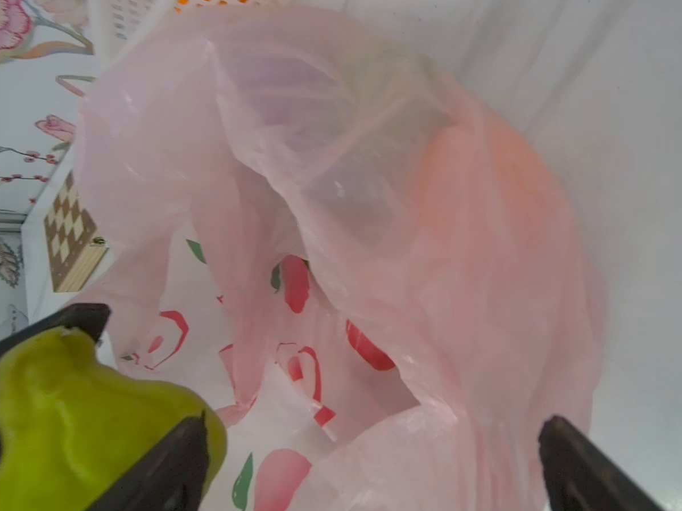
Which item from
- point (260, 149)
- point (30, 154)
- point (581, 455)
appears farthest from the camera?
point (30, 154)

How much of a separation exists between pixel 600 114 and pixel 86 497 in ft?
0.849

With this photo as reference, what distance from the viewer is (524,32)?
0.212m

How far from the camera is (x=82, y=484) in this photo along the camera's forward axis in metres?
0.120

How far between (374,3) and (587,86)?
0.167m

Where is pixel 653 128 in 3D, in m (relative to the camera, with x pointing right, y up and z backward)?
(0.156, 0.059, -0.175)

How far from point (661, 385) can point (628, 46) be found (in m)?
0.159

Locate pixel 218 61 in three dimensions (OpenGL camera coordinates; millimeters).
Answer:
(-50, 75, -156)

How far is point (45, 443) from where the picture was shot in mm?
125

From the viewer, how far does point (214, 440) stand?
0.134 m

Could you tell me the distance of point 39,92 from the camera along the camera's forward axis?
23.67 inches

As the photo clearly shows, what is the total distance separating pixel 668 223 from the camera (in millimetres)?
172

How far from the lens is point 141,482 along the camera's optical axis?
7.9cm

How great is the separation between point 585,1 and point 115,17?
0.362 metres

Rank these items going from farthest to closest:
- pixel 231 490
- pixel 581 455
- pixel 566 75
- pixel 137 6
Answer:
pixel 137 6 > pixel 231 490 > pixel 566 75 > pixel 581 455

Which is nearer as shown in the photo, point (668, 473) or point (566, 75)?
point (668, 473)

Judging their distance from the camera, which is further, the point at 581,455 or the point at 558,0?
the point at 558,0

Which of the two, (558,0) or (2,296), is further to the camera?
(2,296)

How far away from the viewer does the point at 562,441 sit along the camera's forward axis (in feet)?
0.281

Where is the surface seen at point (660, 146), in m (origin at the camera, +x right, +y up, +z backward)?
(0.158, 0.050, -0.173)

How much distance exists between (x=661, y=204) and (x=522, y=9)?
0.131 metres

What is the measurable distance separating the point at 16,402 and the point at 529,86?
26.4 centimetres

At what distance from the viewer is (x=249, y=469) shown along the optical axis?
0.957 ft
